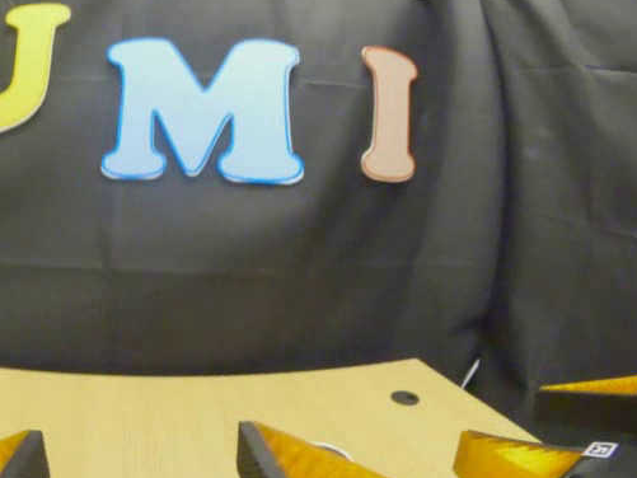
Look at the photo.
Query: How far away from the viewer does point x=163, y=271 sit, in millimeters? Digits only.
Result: 739
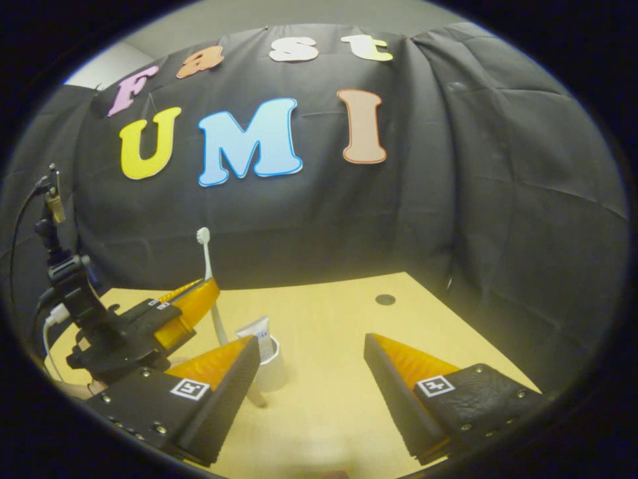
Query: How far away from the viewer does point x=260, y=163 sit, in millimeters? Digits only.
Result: 629
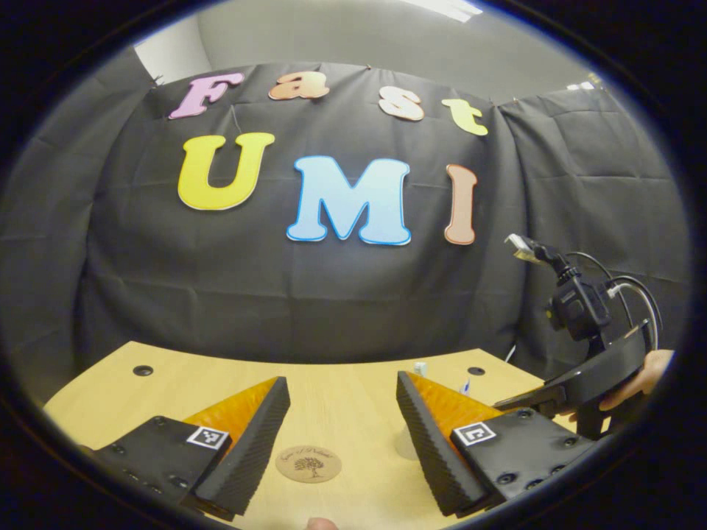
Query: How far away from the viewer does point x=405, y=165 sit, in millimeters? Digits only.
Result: 799
